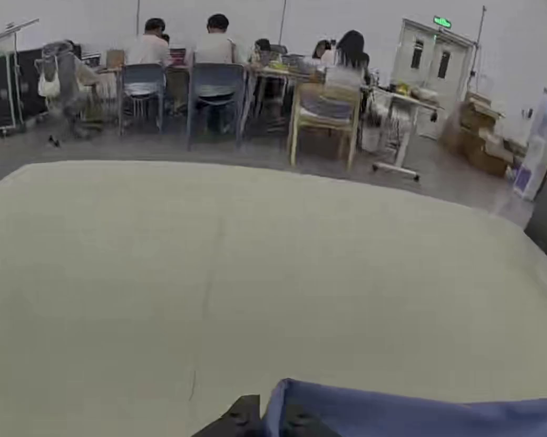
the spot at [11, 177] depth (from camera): 0.84 m
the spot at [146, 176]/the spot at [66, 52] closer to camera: the spot at [146, 176]
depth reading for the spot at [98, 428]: 0.24 m
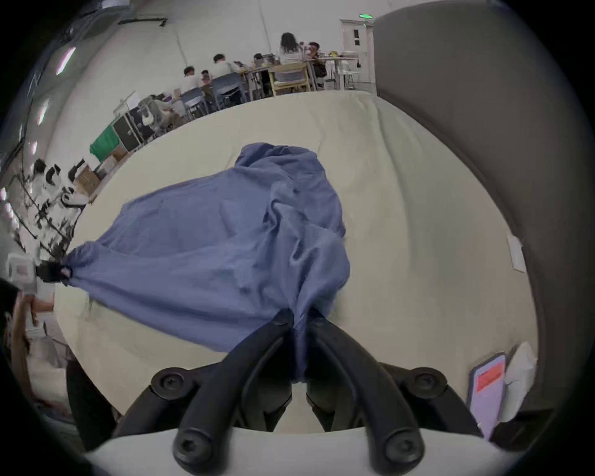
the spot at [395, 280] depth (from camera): 0.20 m
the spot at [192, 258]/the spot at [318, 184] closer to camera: the spot at [192, 258]
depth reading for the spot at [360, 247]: 0.23 m
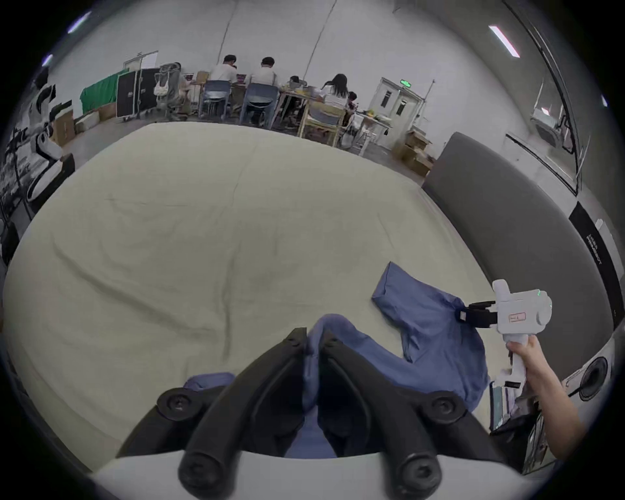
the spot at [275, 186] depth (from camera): 0.53 m
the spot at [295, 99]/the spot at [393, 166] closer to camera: the spot at [295, 99]
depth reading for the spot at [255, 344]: 0.24 m
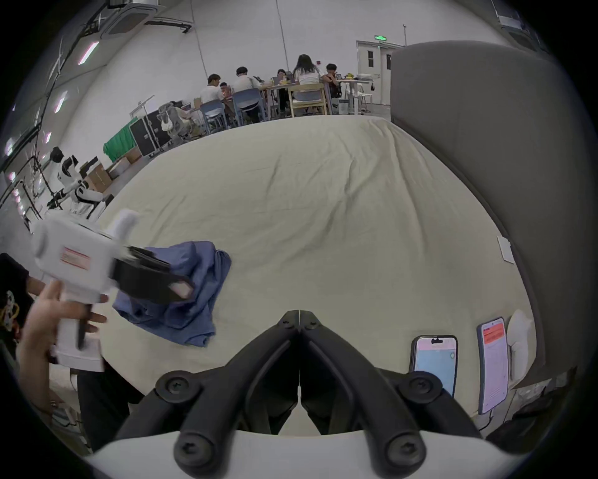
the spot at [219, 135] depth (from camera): 1.06 m
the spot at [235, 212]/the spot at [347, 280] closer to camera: the spot at [347, 280]
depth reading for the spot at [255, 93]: 2.19 m
